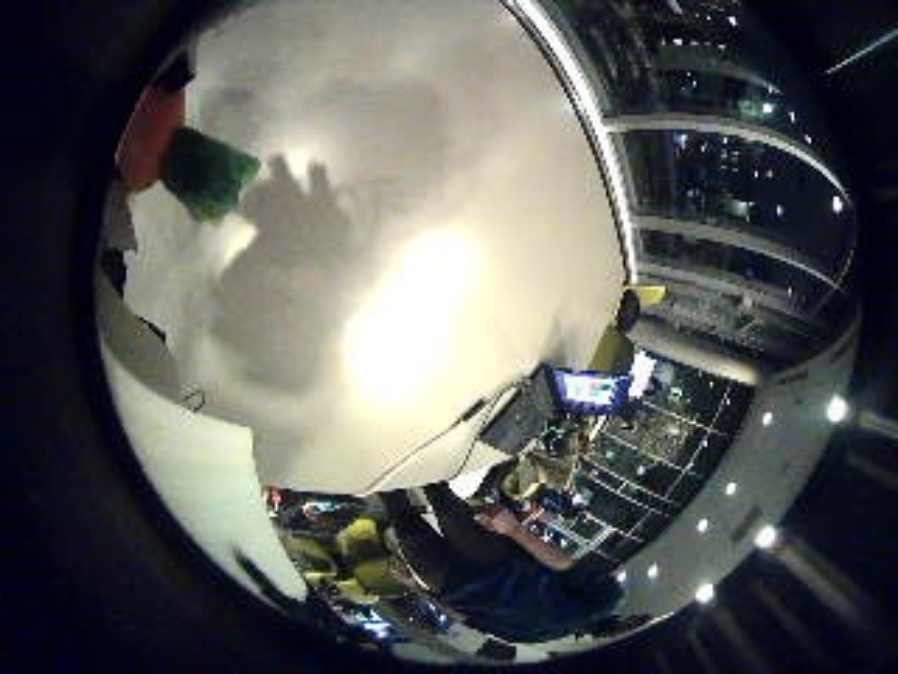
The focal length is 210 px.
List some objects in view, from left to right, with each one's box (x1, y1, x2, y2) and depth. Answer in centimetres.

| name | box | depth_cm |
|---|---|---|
| computer monitor | [553, 368, 631, 416] | 54.0 |
| yellow chair | [587, 326, 634, 374] | 99.1 |
| yellow chair | [626, 284, 668, 306] | 178.3 |

